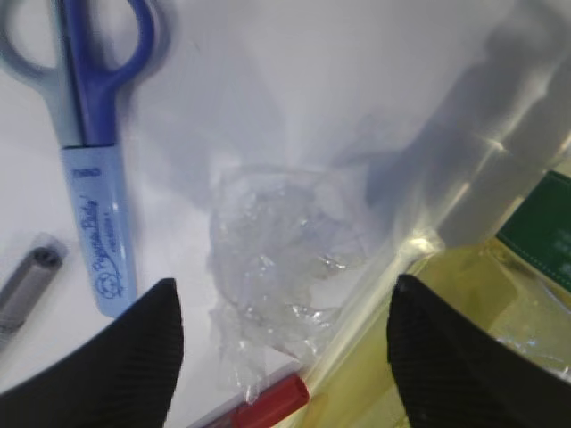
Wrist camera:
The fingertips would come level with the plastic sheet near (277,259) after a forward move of 45 mm.
